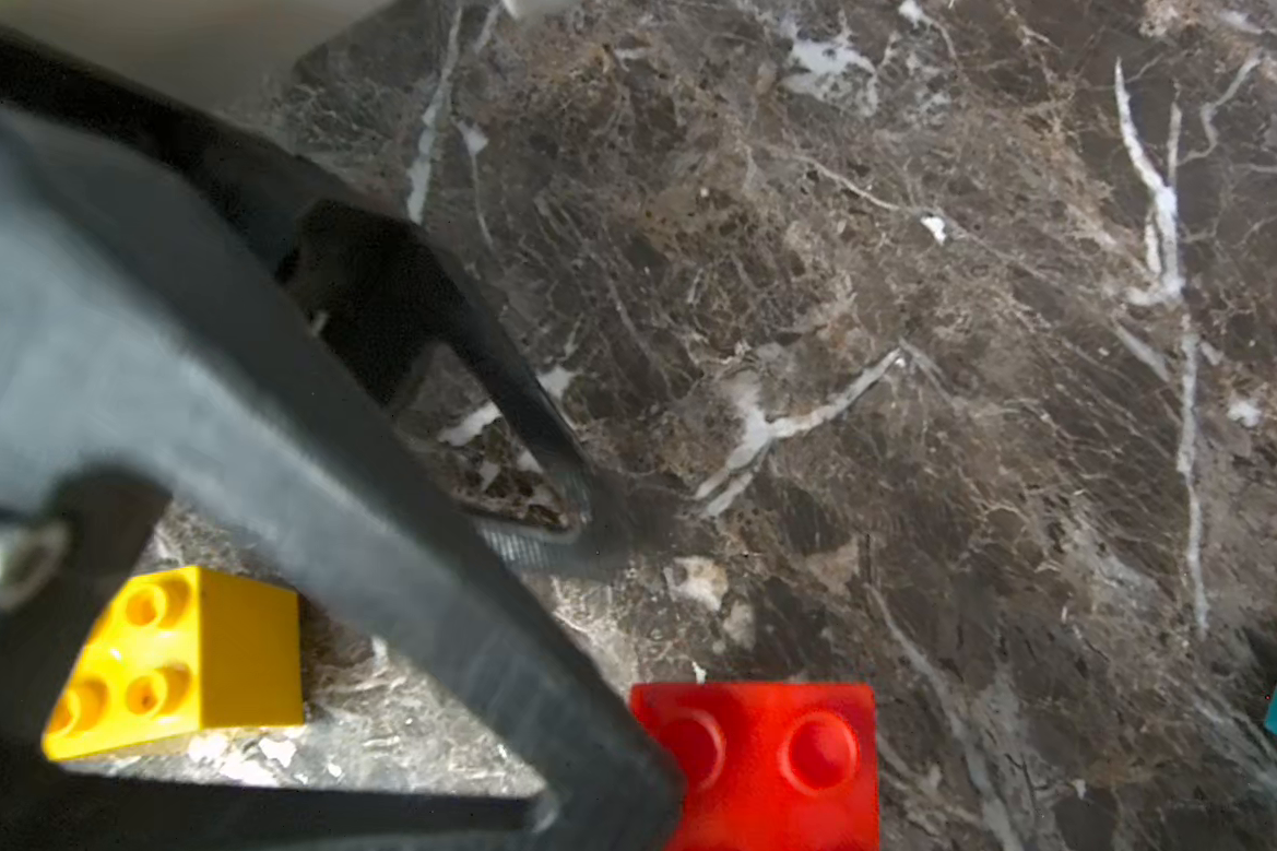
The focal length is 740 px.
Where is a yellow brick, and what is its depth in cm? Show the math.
Position in the image: (191, 647)
Endpoints: (156, 574), (179, 736)
Apparent size = √((179 - 156)² + (736 - 574)²) = 164 px
True size ≈ 3.1 cm
Distance from the camera = focal length × true size / apparent size = 740 × 3.1 / 164 = 14.0 cm
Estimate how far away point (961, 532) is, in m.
0.20
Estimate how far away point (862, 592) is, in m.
0.19
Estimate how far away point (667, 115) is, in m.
0.23
